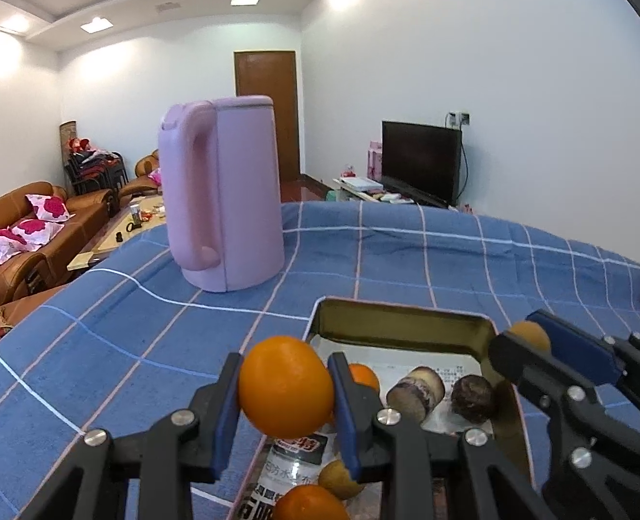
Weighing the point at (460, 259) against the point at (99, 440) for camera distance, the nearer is the point at (99, 440).
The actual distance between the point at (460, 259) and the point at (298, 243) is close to 227 mm.
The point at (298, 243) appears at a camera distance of 422 mm.
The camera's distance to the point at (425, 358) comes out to 233 mm.
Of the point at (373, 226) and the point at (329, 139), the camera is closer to the point at (373, 226).
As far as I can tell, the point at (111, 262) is 321 mm from the camera.
